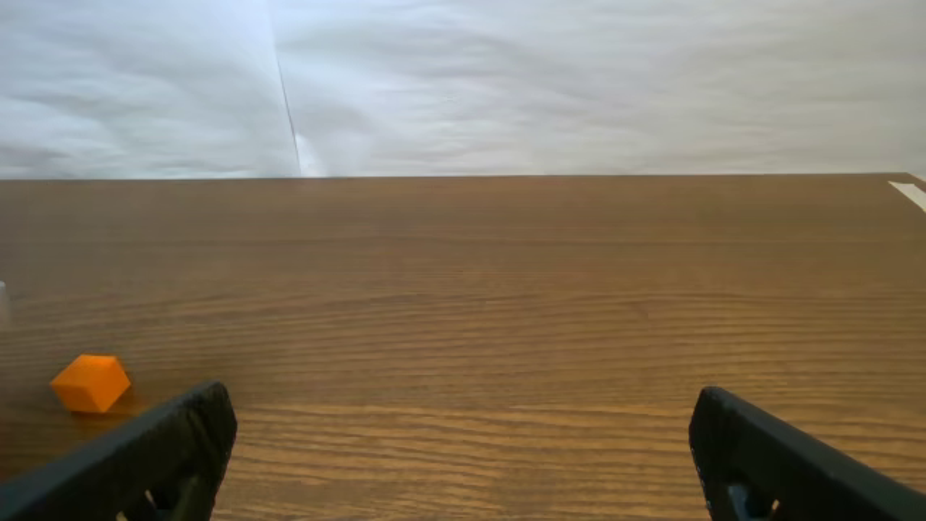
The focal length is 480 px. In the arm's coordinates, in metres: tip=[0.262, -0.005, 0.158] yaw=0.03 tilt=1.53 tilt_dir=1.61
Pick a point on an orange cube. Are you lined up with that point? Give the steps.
Orange cube: pixel (91, 384)
Where the gripper would land if it went straight down: below the picture
Gap right in the picture ≈ -0.248 m
Gap up in the picture ≈ 0.148 m
Picture right, in the arm's axes = (cos(yaw), sin(yaw)) = (cos(0.03), sin(0.03)) = (1.000, 0.030)
Picture up, in the arm's axes = (-sin(yaw), cos(yaw)) = (-0.030, 1.000)
Move = gap right × picture right + gap up × picture up = -0.248 × (1.000, 0.030) + 0.148 × (-0.030, 1.000) = (-0.252, 0.141) m
Goal = tip + move = (0.262, -0.005) + (-0.252, 0.141) = (0.010, 0.136) m
Distance to move = √((-0.252)² + 0.141²) = 0.289 m
Lined up (within 0.02 m)? 0.289 ≥ 0.02, so no
